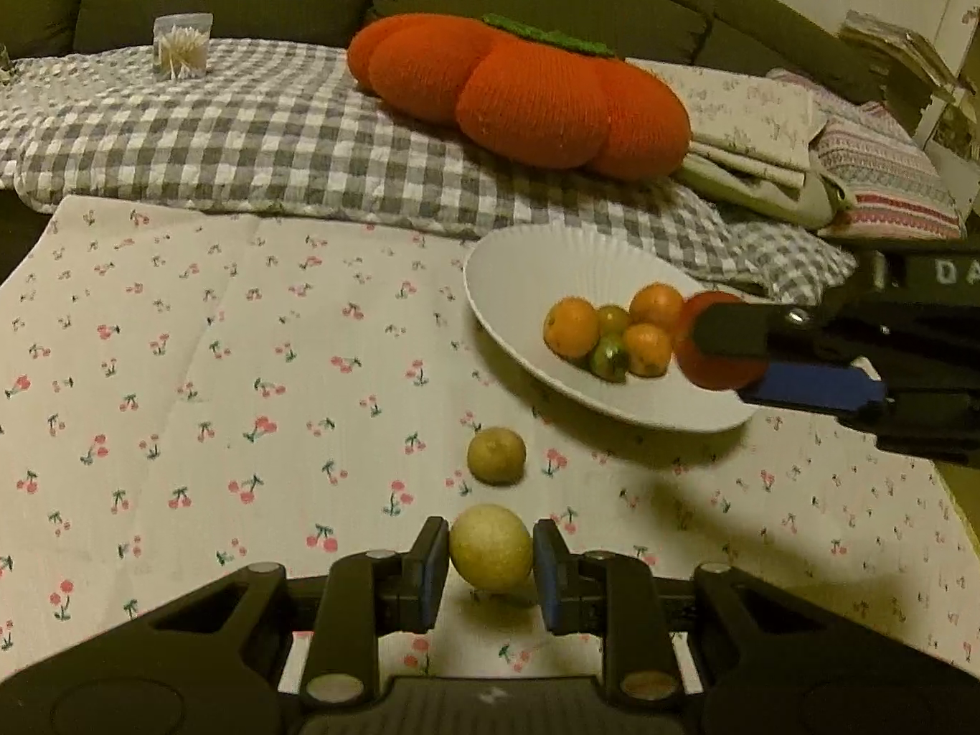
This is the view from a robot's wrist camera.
Prompt: Ignore everything else; how wide is the pale yellow fruit at (x=496, y=452)?
Response: 2.8 cm.

Prompt: Which is farther away in this picture, the pale yellow fruit at (x=496, y=452) or the pale yellow-green fruit at (x=492, y=552)?
Response: The pale yellow fruit.

Prompt: Depth of the orange pumpkin cushion at (x=540, y=105) from the viewer?
Response: 37.9 cm.

